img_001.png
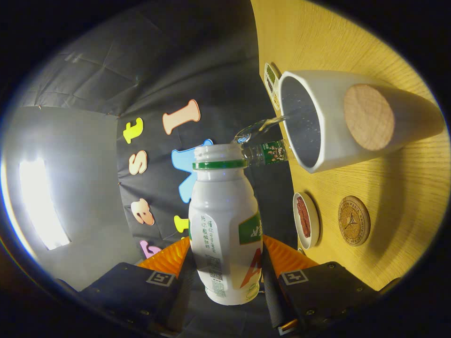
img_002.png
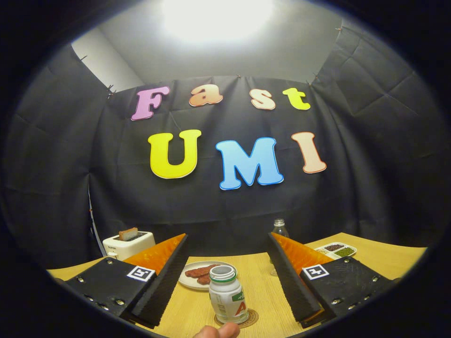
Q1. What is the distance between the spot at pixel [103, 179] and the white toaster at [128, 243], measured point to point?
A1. 0.540 m

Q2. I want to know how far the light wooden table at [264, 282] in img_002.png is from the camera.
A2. 0.304 m

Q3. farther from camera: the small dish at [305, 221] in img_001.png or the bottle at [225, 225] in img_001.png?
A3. The small dish

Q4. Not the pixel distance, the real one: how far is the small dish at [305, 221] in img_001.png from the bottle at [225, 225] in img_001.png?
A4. 0.318 m

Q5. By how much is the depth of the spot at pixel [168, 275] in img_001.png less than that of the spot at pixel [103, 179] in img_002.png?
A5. 0.597 m

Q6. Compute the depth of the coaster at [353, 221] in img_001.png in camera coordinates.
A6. 0.145 m

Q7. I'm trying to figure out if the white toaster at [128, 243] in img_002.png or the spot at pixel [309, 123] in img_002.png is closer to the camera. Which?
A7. The white toaster at [128, 243] in img_002.png

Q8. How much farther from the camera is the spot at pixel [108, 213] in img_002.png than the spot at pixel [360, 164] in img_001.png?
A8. 0.496 m

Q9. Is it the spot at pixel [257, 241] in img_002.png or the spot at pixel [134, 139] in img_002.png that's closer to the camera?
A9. The spot at pixel [257, 241] in img_002.png

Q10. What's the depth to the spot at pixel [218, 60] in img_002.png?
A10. 1.205 m

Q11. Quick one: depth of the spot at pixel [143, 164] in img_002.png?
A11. 0.726 m

